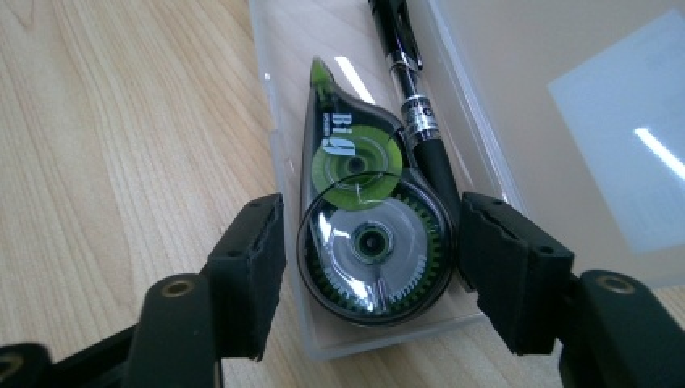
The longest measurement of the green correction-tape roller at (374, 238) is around 58 mm.
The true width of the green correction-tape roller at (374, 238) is 34 mm.
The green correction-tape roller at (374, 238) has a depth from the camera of 86 mm.
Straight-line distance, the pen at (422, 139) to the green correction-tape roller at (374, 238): 54 mm.
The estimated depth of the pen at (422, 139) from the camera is 126 mm.
